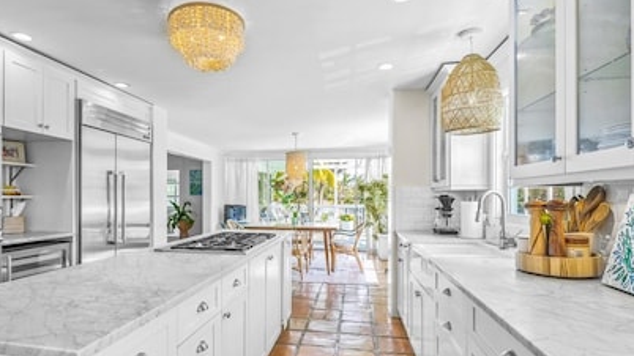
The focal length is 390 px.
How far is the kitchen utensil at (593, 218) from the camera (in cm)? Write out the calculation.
Opposite edges: (605, 201), (584, 232)
Real span ≈ 16.3 cm
Apparent span = √((605 - 584)² + (232 - 201)²) = 37 px
Depth = focal length · real span / apparent span = 390 · 16.3 / 37 = 171.8 cm
